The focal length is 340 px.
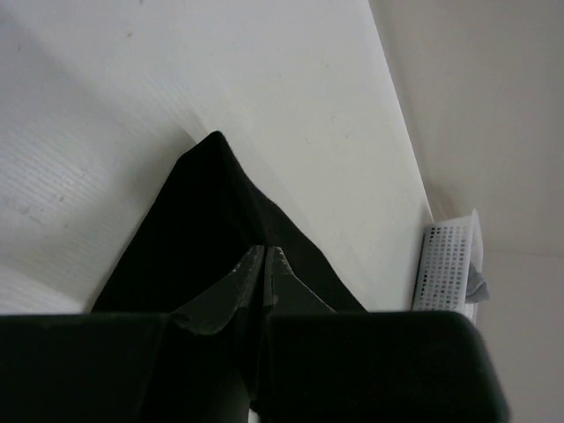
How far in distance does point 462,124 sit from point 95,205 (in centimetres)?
66.3

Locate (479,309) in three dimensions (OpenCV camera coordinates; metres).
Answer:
(0.526, 0.240, 0.876)

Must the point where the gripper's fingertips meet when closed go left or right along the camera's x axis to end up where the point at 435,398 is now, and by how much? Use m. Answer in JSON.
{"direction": "right", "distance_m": 0.019}

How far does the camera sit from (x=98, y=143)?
0.194 metres

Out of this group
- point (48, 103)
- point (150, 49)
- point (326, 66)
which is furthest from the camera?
point (326, 66)

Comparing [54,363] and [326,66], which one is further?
[326,66]

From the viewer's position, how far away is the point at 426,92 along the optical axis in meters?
0.618

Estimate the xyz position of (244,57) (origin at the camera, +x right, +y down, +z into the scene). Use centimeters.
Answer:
(-2.6, -13.3, 28.7)

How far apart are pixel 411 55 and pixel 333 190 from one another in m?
0.317

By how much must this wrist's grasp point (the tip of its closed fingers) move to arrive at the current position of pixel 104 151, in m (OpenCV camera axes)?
(-0.094, -0.054, 0.047)

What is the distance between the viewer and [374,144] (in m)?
0.529

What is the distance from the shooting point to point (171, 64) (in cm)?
23.0

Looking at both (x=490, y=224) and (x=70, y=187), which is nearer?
(x=70, y=187)

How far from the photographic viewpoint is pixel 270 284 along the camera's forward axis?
0.319 ft

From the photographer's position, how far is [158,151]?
0.225 m

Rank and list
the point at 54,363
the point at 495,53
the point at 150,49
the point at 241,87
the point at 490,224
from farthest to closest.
1. the point at 490,224
2. the point at 495,53
3. the point at 241,87
4. the point at 150,49
5. the point at 54,363

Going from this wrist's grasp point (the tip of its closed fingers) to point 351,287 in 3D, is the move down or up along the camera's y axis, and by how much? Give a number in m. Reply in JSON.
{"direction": "down", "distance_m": 0.084}

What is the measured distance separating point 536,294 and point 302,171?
2.639ft

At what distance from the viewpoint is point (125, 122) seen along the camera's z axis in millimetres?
207

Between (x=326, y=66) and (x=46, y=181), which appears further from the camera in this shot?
(x=326, y=66)

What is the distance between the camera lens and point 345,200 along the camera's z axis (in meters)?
0.456

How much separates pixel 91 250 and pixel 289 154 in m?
0.210

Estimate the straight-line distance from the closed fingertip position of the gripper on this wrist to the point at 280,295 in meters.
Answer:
0.061

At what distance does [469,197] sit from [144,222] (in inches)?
31.69

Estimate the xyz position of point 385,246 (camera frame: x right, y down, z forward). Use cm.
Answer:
(18.9, 5.1, 59.0)

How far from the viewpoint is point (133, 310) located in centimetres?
20.7

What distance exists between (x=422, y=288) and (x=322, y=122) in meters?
0.509
